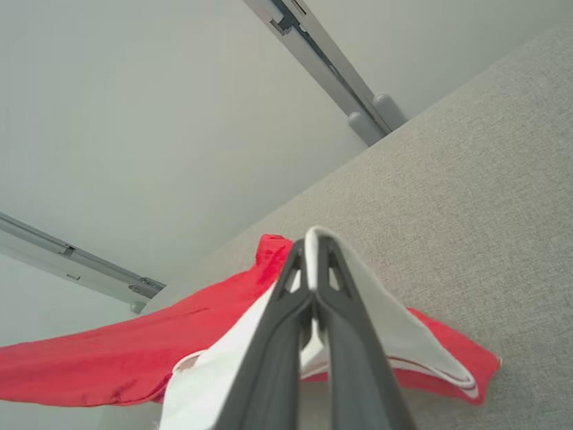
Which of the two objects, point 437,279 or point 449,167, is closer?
point 437,279

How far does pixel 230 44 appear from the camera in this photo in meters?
0.693

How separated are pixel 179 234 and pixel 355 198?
0.836 metres

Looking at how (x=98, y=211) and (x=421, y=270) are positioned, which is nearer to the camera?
(x=421, y=270)

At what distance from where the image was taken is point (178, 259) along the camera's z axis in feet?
3.996

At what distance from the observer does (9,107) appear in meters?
0.797

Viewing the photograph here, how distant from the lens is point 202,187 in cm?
97.3

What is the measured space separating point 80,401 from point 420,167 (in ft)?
1.224

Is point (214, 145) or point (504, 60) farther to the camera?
point (214, 145)

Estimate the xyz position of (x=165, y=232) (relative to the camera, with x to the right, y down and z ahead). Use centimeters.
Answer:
(-39.0, 5.8, 111.3)

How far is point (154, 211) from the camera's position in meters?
1.047

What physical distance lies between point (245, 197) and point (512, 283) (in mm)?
813

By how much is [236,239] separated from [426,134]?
352 millimetres

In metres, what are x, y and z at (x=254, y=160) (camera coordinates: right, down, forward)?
(-0.083, -0.142, 0.897)

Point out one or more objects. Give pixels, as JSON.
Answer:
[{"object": "cloth", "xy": [137, 358]}]

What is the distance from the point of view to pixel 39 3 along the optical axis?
2.112 feet

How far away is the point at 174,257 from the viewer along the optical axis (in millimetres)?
1212

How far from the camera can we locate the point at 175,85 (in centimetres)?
75.9
